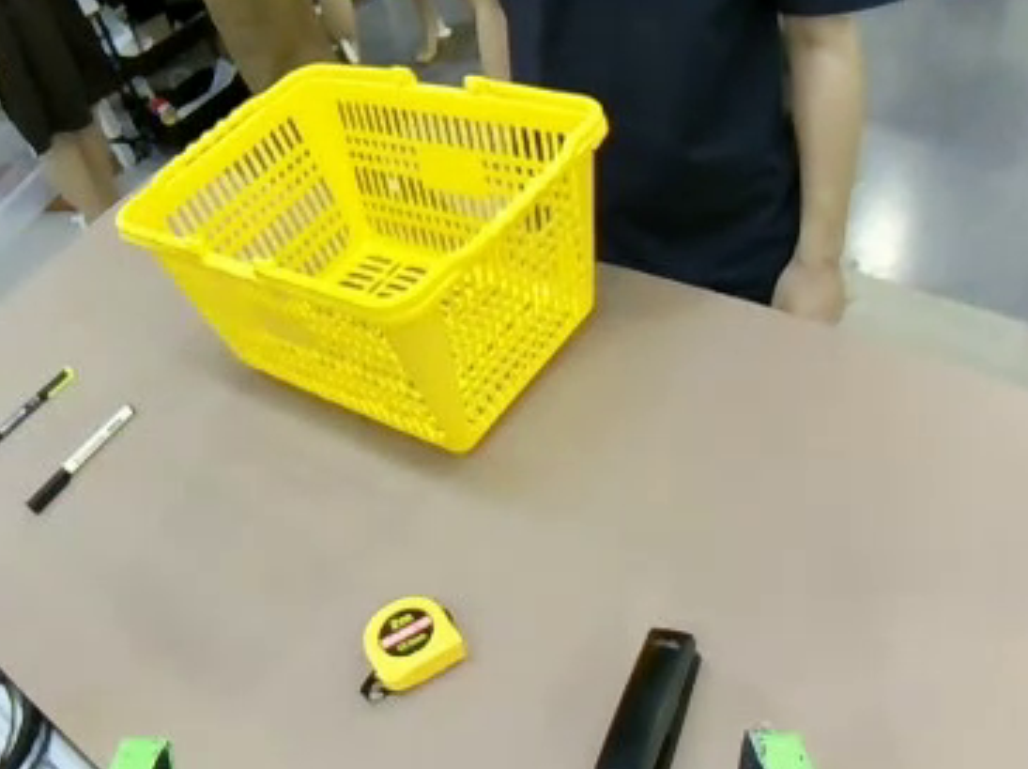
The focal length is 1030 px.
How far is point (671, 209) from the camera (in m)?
0.956
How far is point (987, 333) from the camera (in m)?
1.896
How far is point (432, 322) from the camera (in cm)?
66.4
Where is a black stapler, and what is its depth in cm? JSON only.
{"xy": [635, 759], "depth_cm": 54.4}
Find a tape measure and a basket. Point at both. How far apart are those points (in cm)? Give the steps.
Tape measure: pixel (409, 638), depth: about 67.0 cm
Basket: pixel (378, 232), depth: about 99.1 cm
Gap across the image: about 33.8 cm
Depth gap = 99.1 - 67.0 = 32.1 cm
Straight-line distance = sqrt(gap across the image^2 + depth gap^2) = sqrt(33.8^2 + 32.1^2) = 46.6 cm
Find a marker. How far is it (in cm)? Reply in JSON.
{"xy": [54, 485], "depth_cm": 89.9}
